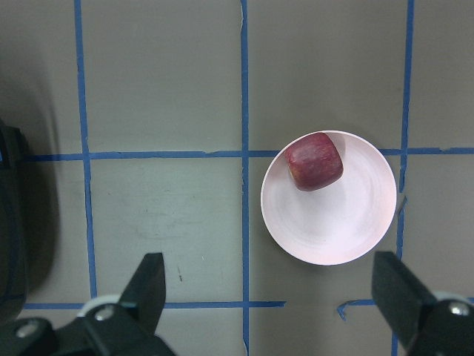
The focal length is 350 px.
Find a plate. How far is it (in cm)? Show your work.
Position in the image: (333, 230)
Edge pixels: (261, 202), (396, 193)
Apparent size = √((396 - 261)² + (202 - 193)²) = 135 px
True size ≈ 19.6 cm
Depth = focal length × true size / apparent size = 350 × 19.6 / 135 = 50.8 cm
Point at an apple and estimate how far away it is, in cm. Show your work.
Position in the image: (315, 160)
Edge pixels: (303, 137), (324, 187)
Apparent size = √((324 - 303)² + (187 - 137)²) = 54 px
True size ≈ 7.2 cm
Depth = focal length × true size / apparent size = 350 × 7.2 / 54 = 46.7 cm
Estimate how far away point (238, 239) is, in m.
0.535
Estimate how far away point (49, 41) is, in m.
0.501
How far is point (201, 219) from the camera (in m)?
0.531
